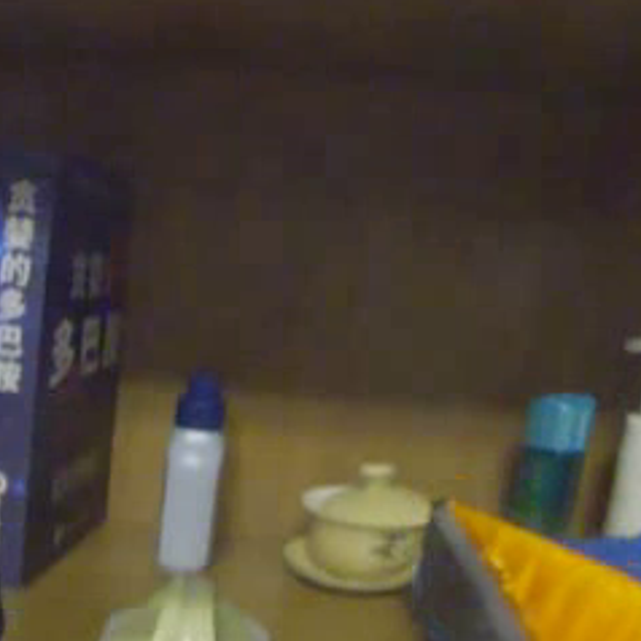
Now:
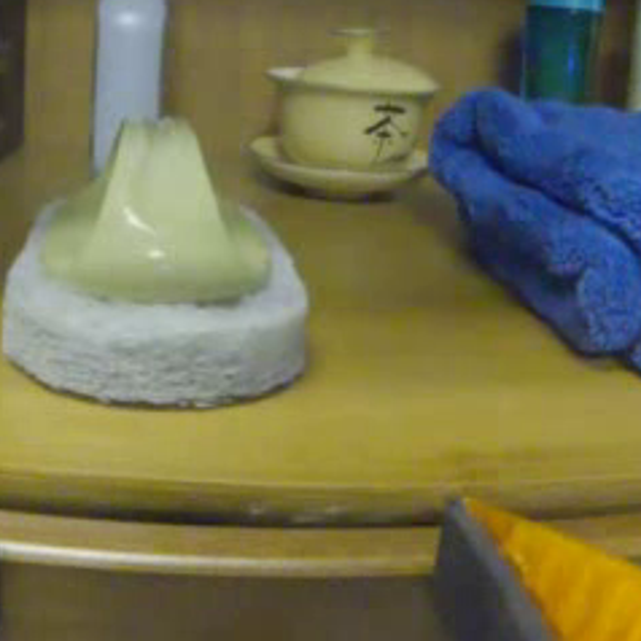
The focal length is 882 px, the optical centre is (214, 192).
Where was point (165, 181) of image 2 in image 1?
[190, 632]
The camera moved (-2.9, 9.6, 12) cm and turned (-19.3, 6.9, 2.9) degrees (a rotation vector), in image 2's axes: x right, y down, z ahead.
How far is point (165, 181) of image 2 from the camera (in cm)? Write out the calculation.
Same point in image 1: (190, 632)
Lens distortion: too large to triangulate
Depth ≈ 21.0 cm
